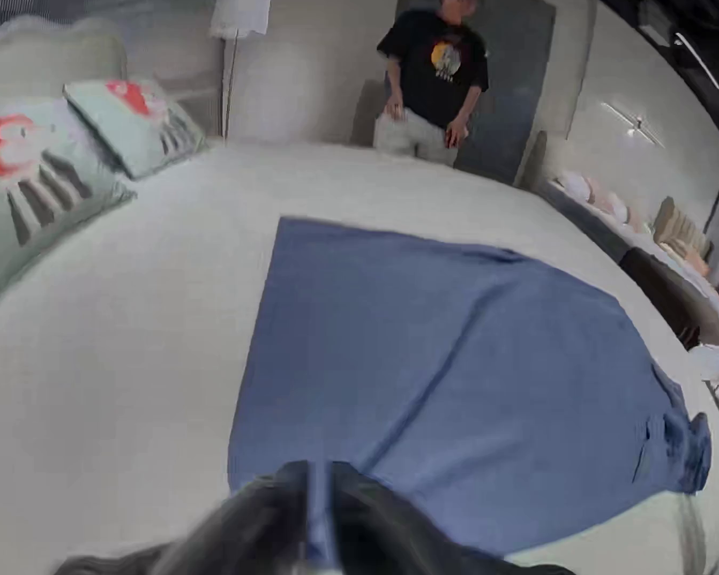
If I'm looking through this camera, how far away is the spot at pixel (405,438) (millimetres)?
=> About 211 millimetres
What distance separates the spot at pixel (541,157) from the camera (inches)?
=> About 97.4 inches
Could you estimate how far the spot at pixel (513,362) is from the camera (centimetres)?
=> About 30.4 centimetres
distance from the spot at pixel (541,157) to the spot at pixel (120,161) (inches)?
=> About 123.9 inches
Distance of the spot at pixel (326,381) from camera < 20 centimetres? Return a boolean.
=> False
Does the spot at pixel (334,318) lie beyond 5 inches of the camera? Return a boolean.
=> True
